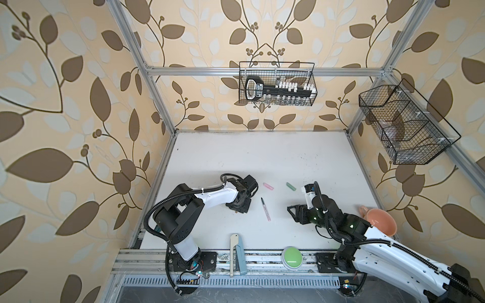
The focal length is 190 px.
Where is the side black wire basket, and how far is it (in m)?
(408, 126), 0.762 m
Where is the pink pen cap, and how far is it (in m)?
(267, 185), 0.966 m
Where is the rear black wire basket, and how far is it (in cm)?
(261, 83), 82.5 cm
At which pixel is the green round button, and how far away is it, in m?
(291, 259), 0.741 m
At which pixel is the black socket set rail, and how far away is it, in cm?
(255, 88), 84.7 cm
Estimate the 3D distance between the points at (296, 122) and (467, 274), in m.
0.924
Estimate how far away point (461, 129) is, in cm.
60.0
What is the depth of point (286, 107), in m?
1.127
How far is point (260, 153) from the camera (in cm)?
110.5
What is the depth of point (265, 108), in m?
1.125
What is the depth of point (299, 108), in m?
1.131
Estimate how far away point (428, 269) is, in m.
0.442
